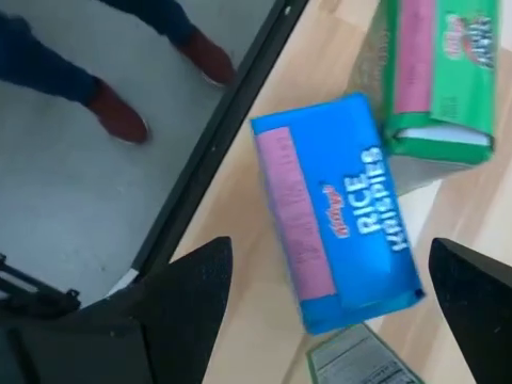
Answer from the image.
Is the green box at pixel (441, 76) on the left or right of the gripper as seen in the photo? right
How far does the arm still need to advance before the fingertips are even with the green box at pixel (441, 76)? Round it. about 0.02 m
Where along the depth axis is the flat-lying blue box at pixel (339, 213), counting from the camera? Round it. about 0.11 m
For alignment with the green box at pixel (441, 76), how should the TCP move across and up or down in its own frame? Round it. right: 0.04 m and up: 0.05 m
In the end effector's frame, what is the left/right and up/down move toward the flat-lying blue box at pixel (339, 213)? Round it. right: 0.00 m and up: 0.01 m
